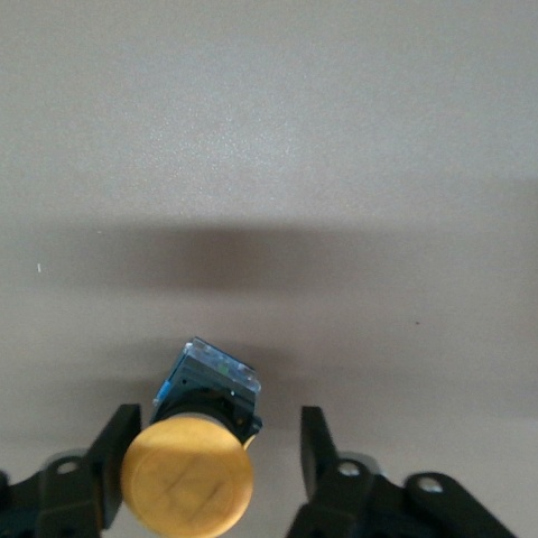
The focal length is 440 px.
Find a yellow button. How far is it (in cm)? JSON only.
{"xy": [186, 475], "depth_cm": 12.2}
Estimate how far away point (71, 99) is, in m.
0.181
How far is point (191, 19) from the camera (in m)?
0.176
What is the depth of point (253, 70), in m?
0.180
